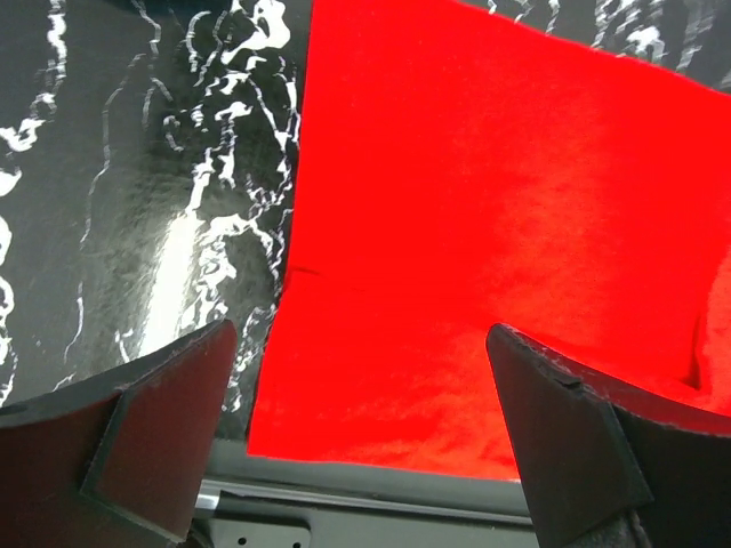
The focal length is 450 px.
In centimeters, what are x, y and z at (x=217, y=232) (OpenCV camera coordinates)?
(-10.2, -3.1, 30.3)

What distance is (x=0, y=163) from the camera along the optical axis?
10.71 inches

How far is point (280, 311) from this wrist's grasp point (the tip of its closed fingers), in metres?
0.176

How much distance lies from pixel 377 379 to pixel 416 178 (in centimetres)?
15.2

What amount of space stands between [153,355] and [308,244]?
212 mm

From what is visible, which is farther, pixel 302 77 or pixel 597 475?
pixel 302 77

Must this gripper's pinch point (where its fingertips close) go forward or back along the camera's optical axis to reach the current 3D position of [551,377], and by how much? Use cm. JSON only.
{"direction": "back", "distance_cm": 4.6}

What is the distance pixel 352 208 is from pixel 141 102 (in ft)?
0.505

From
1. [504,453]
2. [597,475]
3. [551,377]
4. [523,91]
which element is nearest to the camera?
[597,475]

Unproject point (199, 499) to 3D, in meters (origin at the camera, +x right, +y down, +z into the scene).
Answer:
(-0.121, 0.159, 0.317)

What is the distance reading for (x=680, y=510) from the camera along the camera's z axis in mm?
64

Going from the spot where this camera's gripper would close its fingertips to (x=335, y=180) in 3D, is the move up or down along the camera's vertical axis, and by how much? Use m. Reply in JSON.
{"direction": "up", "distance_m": 0.088}

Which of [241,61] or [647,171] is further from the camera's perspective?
[647,171]

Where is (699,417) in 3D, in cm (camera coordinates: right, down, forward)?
(5.7, 2.4, 7.5)

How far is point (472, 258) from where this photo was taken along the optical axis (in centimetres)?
34.3

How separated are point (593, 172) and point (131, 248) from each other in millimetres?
352

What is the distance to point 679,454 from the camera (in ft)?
0.202

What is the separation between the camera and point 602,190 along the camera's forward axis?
1.188 ft

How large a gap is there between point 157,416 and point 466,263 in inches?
10.97

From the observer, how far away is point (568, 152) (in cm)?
35.3

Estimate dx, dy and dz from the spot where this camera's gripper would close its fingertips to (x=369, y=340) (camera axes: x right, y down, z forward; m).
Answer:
(0.004, 0.027, 0.181)

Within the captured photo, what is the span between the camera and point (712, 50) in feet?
1.233

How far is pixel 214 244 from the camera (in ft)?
0.996

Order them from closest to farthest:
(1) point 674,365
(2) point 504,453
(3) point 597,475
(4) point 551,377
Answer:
(3) point 597,475
(4) point 551,377
(2) point 504,453
(1) point 674,365

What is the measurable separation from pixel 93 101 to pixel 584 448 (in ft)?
1.065

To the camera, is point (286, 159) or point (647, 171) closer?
point (286, 159)

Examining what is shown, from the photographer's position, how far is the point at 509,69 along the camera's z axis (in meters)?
0.336
